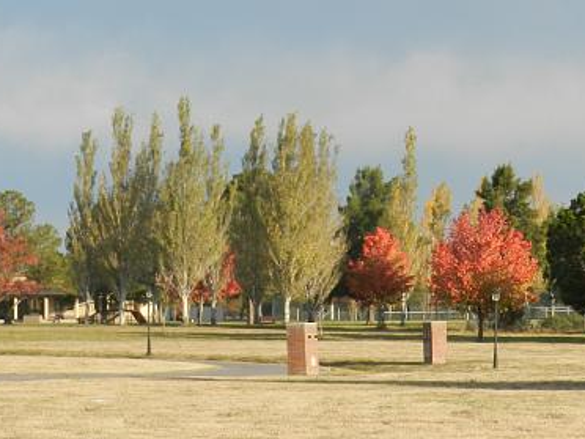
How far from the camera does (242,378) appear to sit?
117 feet

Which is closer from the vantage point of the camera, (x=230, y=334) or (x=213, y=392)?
(x=213, y=392)

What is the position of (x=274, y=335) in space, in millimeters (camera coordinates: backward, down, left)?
(-75935, 6586, 1032)

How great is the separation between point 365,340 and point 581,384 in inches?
1387

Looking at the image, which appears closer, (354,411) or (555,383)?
(354,411)

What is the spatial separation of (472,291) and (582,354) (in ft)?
57.1

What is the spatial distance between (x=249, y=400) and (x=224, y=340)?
4021 cm

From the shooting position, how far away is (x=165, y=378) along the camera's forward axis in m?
35.0

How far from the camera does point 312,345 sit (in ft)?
124

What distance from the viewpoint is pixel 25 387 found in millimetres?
29925

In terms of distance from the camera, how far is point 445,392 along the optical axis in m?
29.3

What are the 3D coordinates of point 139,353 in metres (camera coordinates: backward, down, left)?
(-50.69, 5.07, 5.82)

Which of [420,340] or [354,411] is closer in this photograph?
[354,411]

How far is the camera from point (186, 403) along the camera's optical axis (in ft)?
84.0

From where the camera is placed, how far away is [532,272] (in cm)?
7096

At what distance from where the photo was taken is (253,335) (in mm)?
76006

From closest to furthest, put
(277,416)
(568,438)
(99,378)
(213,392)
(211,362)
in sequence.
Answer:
(568,438), (277,416), (213,392), (99,378), (211,362)

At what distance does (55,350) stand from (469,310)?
28.4m

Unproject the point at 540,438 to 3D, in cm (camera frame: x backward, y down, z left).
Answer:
(-1910, 308, -348)

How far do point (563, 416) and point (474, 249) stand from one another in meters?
47.2

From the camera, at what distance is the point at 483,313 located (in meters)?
71.2

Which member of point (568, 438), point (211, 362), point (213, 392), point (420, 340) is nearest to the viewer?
point (568, 438)

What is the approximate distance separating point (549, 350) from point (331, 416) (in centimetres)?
3546
